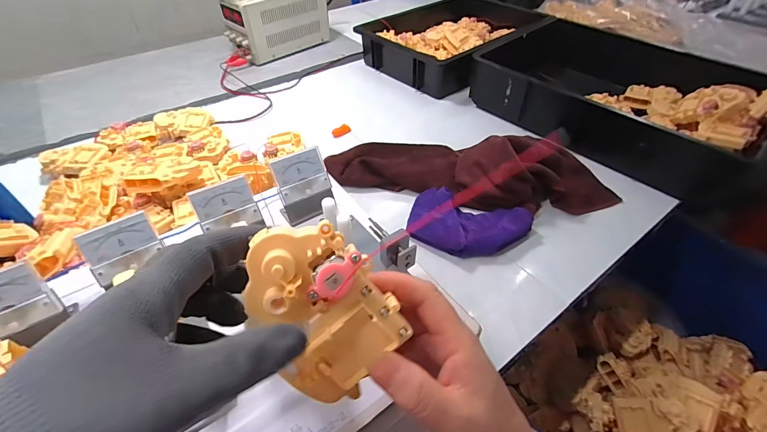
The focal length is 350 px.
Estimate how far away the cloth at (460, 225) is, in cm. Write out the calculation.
Edge pixels: (411, 207), (527, 236)
Real size ≈ 17.3 cm
Size in pixels = √((527 − 411)² + (236 − 207)²) = 120 px
Depth = focal length × real size / size in pixels = 350 × 17.3 / 120 = 50.5 cm
